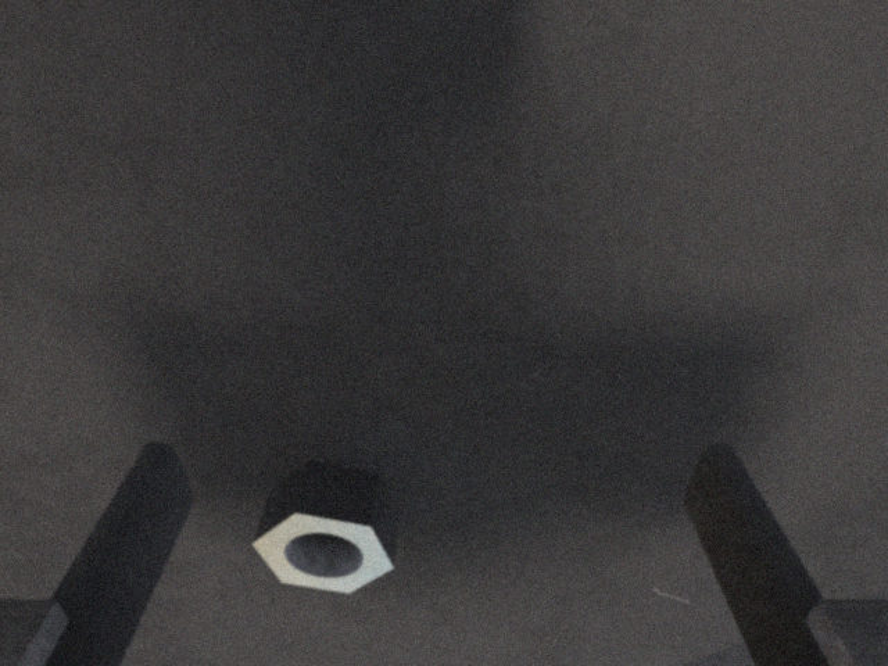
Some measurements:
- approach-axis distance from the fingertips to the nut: 17 millimeters
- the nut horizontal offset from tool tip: Left 27 millimeters
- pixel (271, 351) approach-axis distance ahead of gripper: 31 millimeters
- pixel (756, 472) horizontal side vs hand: Right
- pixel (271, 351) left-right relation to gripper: Left
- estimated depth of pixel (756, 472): 145 millimeters
